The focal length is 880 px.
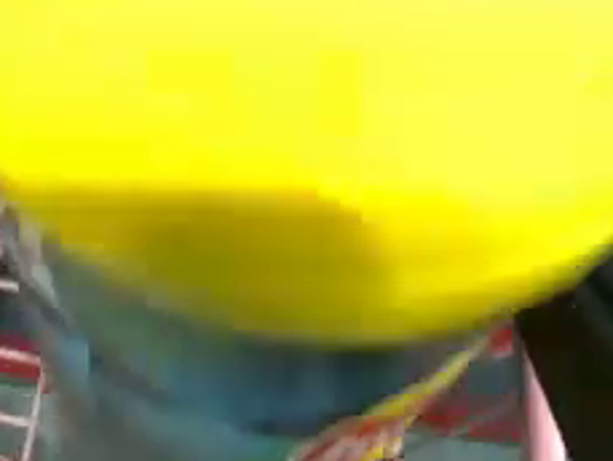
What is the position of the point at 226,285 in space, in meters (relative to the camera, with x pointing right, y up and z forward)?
(-0.007, -0.005, 0.072)

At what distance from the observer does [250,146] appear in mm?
75

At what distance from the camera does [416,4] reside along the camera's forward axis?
8.1 centimetres

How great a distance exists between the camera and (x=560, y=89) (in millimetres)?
79

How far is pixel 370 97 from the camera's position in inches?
3.04

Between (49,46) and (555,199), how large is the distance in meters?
0.045

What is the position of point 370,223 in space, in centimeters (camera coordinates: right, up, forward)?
(0.5, 0.0, 7.4)

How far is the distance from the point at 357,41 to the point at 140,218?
0.024 metres

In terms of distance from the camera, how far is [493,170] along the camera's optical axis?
0.250ft

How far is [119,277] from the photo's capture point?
0.073 meters

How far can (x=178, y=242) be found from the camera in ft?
0.238

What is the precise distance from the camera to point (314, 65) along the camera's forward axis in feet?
0.256

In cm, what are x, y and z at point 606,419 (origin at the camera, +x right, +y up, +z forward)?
(3.5, -2.3, 11.2)

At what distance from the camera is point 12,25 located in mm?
76

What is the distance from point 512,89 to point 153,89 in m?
0.030
